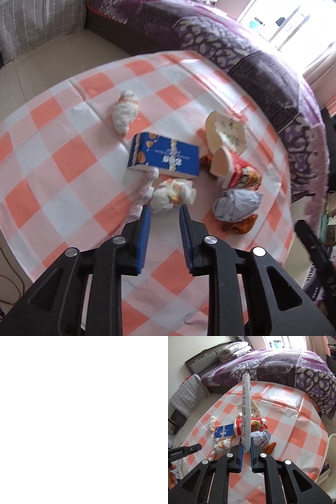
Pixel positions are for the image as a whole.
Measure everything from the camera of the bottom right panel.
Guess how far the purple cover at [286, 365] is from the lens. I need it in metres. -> 0.353 m.
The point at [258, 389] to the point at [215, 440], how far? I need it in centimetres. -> 33.4 cm.
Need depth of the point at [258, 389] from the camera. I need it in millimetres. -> 410 mm.
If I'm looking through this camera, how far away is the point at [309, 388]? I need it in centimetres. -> 31.6 cm.
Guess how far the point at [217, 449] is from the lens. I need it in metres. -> 0.241 m.
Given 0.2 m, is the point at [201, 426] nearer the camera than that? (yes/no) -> No.
